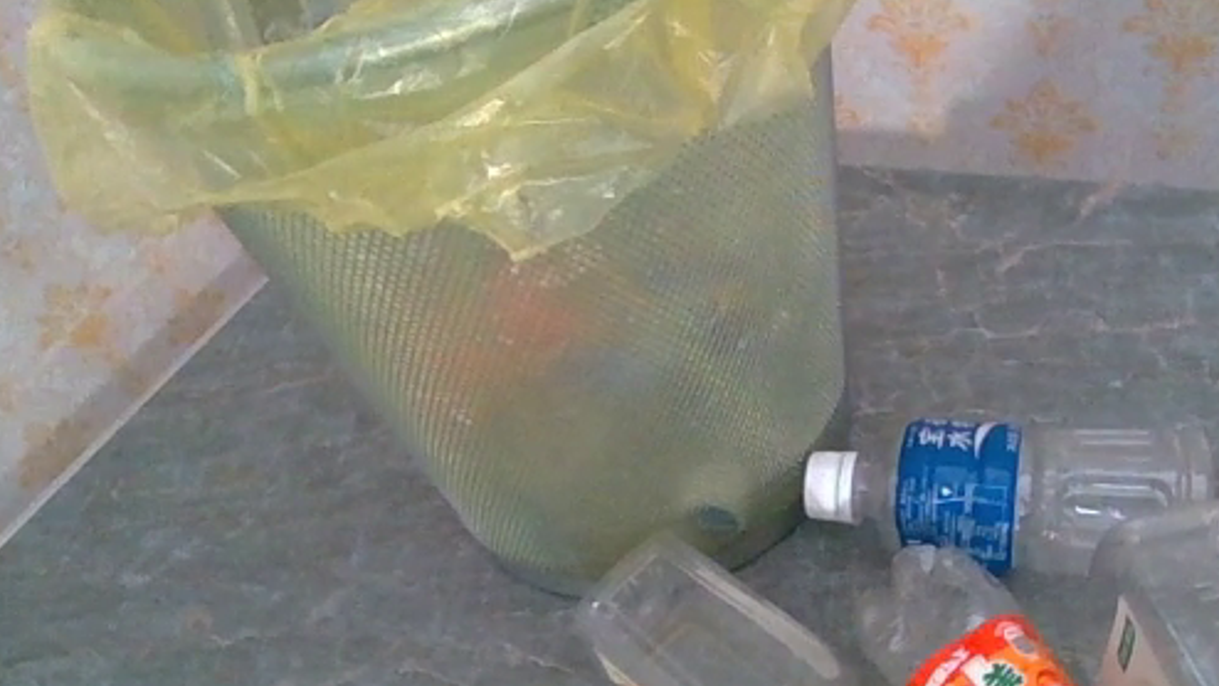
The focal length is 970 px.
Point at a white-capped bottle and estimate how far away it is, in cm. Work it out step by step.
Position in the image: (1017, 494)
Edge pixels: (1005, 571), (1009, 423)
Size in pixels = sqrt((1009 - 1005)^2 + (571 - 423)^2) = 148 px
Physical size: about 6.0 cm
Distance = focal length * physical size / size in pixels = 970 * 6.0 / 148 = 39.3 cm
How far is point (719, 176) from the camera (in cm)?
29.7
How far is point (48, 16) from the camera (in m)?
0.281
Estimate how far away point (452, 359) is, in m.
0.327
